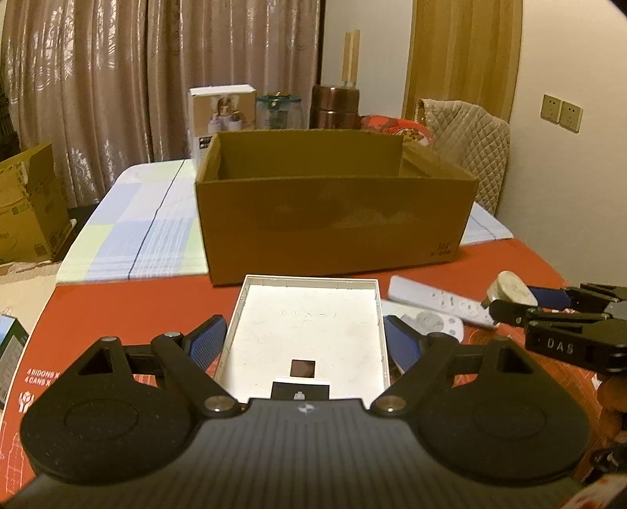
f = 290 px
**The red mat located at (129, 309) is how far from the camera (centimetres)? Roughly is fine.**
29 cm.

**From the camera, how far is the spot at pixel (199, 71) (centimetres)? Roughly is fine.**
121 cm.

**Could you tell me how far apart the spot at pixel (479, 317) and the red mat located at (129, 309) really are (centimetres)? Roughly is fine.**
40 cm.

